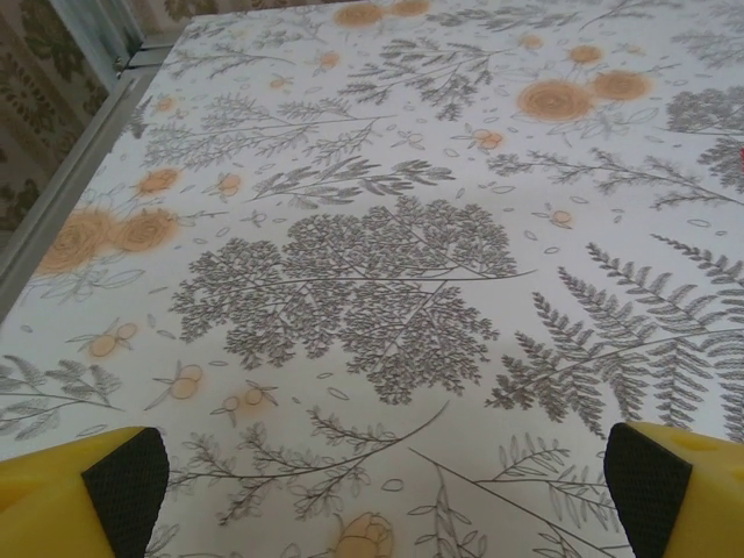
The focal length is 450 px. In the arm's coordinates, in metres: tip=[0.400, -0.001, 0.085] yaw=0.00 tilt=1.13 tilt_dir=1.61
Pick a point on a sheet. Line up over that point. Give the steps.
Sheet: at (388, 249)
Going straight down, the gripper lands at: (405, 515)
Offset right in the picture ≈ -0.002 m
Offset up in the picture ≈ 0.114 m
Picture right, in the arm's axes = (cos(yaw), sin(yaw)) = (cos(0.00), sin(0.00)) = (1.000, 0.000)
Picture up, in the arm's axes = (-sin(yaw), cos(yaw)) = (0.000, 1.000)
Move = offset right × picture right + offset up × picture up = -0.002 × (1.000, 0.000) + 0.114 × (0.000, 1.000) = (-0.002, 0.114) m
Target = tip + move = (0.400, -0.001) + (-0.002, 0.114) = (0.398, 0.113) m
Length of the move = √((-0.002)² + 0.114²) = 0.114 m
Lined up to begin with (within 0.02 m)? 0.114 ≥ 0.02, so no
